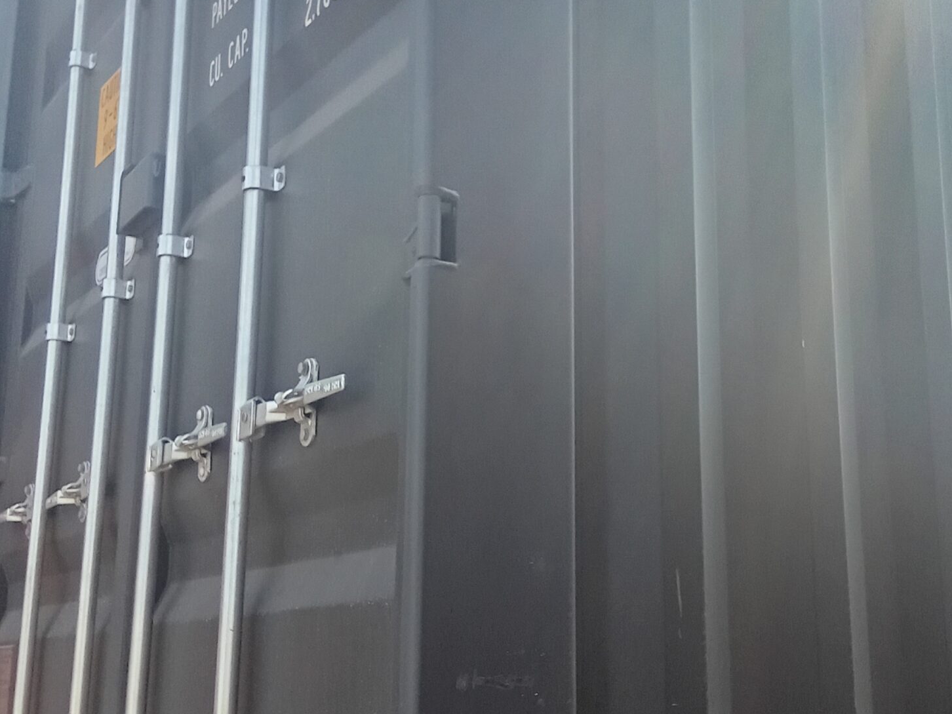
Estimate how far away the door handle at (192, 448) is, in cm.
234.3
